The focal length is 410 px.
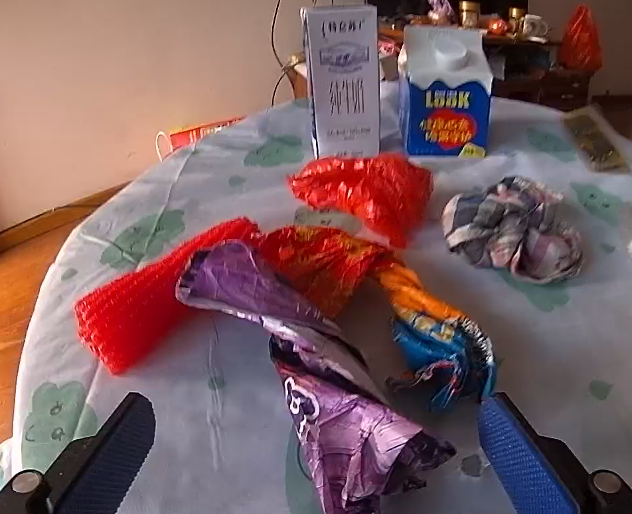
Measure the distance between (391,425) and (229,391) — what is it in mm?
87

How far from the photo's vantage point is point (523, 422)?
86 millimetres

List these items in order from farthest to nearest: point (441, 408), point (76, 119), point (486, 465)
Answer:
point (76, 119) > point (441, 408) > point (486, 465)

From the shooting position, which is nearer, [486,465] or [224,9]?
[486,465]

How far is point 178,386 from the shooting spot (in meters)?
0.169

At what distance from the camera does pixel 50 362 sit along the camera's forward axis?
0.178m

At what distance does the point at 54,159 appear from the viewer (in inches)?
54.21

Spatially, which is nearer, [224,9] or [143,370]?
[143,370]

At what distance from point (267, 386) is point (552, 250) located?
0.170m

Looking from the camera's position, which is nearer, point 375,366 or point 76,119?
point 375,366

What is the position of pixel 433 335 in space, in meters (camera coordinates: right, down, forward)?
(0.048, 0.031, 0.160)

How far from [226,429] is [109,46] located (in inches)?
61.85

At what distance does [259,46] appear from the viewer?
147.8cm

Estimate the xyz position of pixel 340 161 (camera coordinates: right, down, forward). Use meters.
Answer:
(0.015, -0.061, 0.256)

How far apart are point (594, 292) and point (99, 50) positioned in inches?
63.94

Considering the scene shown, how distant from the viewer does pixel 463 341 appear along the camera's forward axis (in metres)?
0.153

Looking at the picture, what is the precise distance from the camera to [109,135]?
143.9cm

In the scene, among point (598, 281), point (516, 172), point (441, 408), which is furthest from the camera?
point (516, 172)

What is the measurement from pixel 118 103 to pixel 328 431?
1.620 m

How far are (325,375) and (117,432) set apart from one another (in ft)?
0.249

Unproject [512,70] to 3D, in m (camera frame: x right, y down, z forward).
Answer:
(0.867, -0.843, 1.544)

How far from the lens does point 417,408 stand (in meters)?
0.156

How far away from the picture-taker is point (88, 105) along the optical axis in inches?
52.48
